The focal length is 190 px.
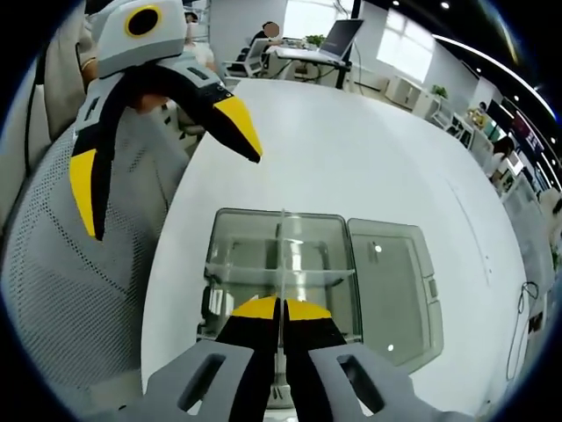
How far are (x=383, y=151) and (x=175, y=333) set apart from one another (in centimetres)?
44.8

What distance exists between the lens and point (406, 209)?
24.5cm

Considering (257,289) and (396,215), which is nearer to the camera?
(257,289)

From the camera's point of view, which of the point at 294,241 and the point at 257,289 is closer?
the point at 257,289

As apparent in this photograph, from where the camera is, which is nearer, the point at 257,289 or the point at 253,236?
the point at 257,289

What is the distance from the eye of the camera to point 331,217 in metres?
0.165

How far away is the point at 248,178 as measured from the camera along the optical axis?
0.802 ft

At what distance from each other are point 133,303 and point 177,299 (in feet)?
0.268

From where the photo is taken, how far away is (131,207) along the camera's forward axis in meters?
0.176

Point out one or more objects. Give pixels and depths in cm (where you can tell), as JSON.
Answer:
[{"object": "clear divider", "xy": [283, 251]}, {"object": "open plastic box", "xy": [231, 231], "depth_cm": 17.9}]

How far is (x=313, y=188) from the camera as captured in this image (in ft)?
0.806

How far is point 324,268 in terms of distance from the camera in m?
0.182

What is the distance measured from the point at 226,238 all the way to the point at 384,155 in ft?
1.101

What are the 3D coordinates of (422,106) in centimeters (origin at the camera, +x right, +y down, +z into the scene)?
(265.5, -203.1, 227.8)

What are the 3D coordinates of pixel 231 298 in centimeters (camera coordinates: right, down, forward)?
(-4.7, 7.8, 15.6)

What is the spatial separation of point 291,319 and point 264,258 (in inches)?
4.14

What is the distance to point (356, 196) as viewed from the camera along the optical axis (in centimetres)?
24.7

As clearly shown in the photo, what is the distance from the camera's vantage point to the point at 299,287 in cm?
16.8
